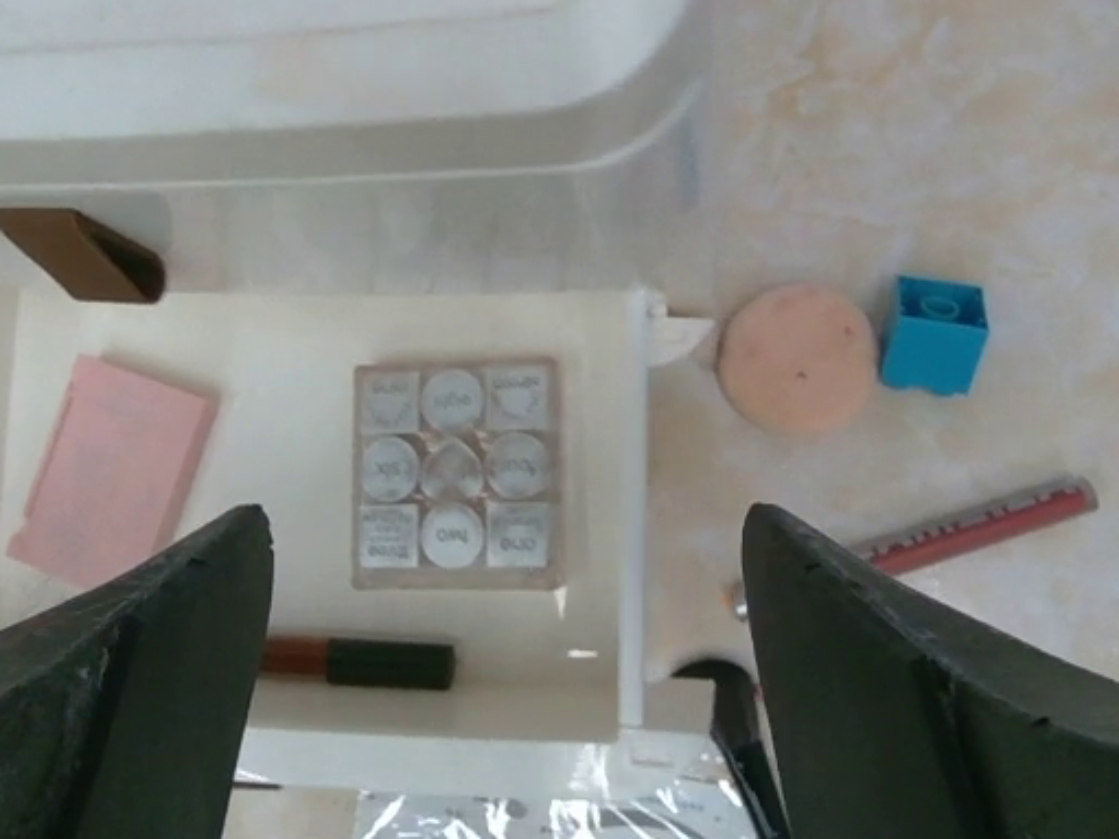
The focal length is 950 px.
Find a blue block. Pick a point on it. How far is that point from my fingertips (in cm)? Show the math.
Where the fingertips would meet: at (507, 523), depth ≈ 14.9 cm
Blue block: at (936, 331), depth ≈ 33.4 cm
Ahead = object depth − fingertip depth = 33.4 − 14.9 = 18.5 cm
Right of the fingertips ≈ 14.7 cm
Down from the fingertips ≈ -4.2 cm
Total distance = √(ahead² + right² + down²) = √(18.5² + 14.7² + (-4.2)²) = 24.0 cm
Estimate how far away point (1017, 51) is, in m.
0.375
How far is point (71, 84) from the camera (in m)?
0.155
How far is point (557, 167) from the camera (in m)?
0.157
